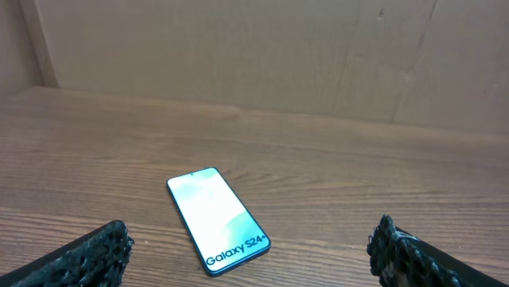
Looking at the gripper, is the phone at (228, 236) off to its left or its right? Answer in JSON.
=> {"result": "left"}
